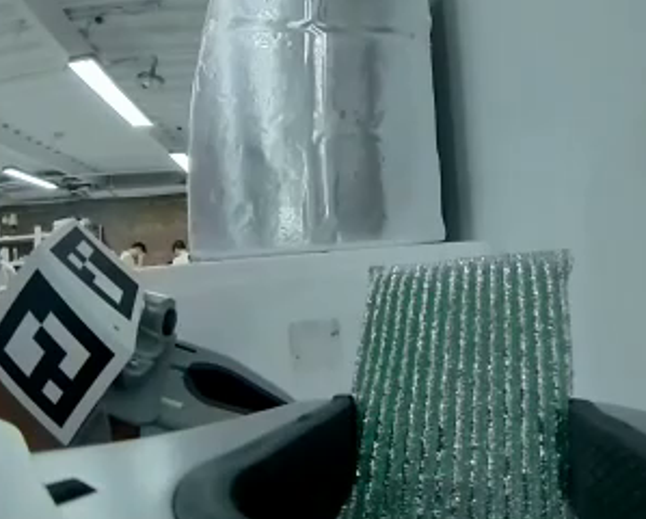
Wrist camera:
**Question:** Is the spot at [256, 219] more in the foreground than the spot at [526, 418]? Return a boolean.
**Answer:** False

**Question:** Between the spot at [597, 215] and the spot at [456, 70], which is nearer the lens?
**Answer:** The spot at [597, 215]

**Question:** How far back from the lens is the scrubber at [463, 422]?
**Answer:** 86 mm

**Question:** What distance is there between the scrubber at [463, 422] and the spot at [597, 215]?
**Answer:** 278 mm

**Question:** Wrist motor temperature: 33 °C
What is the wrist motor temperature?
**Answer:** 33 °C

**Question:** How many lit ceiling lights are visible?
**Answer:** Three lit ceiling lights are visible.

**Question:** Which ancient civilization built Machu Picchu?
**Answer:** The Inca

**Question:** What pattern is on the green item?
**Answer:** Sparkly silver stripes

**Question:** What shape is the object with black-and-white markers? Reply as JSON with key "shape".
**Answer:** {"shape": "cube"}

